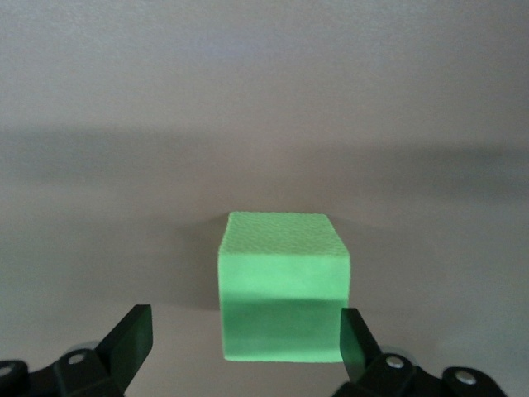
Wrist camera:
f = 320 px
Quick one: lateral offset from the jaws to the green block?
right: 0.7 in
From the hand camera, give the green block's vertical offset from the gripper centerline.
up: 1.4 in
